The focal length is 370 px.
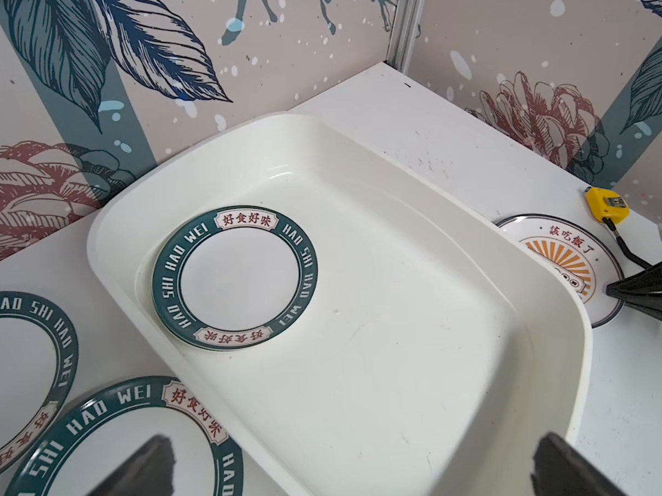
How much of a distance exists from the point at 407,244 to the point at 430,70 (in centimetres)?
49.0

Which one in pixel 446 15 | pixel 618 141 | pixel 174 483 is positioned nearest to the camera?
pixel 174 483

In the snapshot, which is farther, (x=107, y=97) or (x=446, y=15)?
(x=446, y=15)

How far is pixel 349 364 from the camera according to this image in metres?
0.401

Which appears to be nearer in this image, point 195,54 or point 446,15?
point 195,54

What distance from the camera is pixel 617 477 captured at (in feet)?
1.194

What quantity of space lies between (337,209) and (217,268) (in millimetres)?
180

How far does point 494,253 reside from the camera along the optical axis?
430mm

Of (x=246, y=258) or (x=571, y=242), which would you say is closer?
(x=246, y=258)

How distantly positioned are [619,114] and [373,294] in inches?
20.84

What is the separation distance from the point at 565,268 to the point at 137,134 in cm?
61.2

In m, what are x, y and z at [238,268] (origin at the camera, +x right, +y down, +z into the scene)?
(-0.107, 0.022, 0.444)

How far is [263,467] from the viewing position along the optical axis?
0.876 feet

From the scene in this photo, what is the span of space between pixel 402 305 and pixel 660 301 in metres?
0.291

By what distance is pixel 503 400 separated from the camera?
39.5cm

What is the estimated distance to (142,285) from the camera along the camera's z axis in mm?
413

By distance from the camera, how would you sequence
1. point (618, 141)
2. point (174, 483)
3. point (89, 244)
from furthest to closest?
1. point (618, 141)
2. point (89, 244)
3. point (174, 483)

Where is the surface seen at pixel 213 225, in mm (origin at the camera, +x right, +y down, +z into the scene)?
(-144, -26, 469)

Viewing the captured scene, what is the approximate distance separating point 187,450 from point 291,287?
17.6cm

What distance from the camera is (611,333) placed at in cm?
45.9

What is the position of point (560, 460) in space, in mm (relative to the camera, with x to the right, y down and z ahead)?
(53, 46, 83)

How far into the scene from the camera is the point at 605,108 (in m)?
0.605

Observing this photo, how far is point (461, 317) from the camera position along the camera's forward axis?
448 mm
